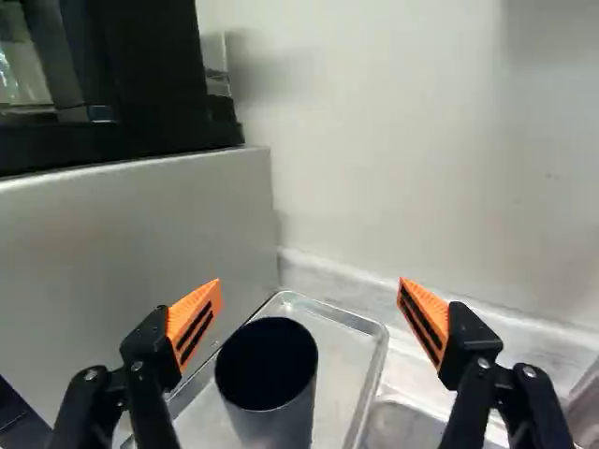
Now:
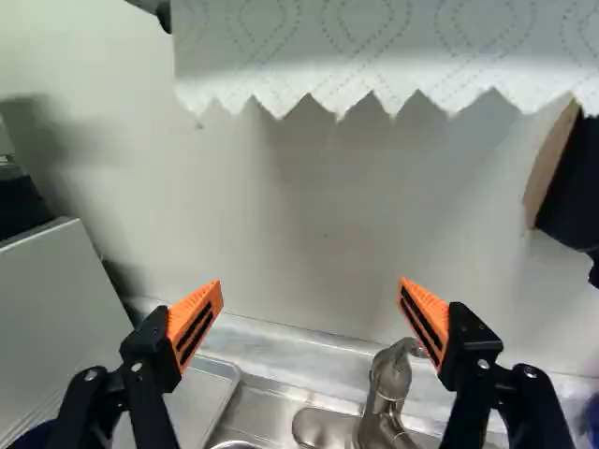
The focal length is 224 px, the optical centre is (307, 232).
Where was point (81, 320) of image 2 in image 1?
[253, 246]
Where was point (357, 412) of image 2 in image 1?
hidden
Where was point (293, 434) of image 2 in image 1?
hidden
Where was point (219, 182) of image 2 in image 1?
[420, 112]
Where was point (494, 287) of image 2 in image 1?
out of view
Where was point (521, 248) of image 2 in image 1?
out of view
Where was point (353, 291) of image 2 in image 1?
[562, 251]
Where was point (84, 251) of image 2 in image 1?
[266, 179]
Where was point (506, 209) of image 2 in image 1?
out of view
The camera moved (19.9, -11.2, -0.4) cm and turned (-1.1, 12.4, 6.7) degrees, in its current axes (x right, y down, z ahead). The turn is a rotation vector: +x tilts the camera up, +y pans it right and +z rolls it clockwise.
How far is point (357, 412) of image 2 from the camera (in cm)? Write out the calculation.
Same point in image 1: hidden, so can't triangulate
Depth by eye ≈ 37.6 cm
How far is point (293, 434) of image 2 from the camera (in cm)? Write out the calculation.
Same point in image 1: hidden, so can't triangulate
Depth by eye ≈ 35.5 cm
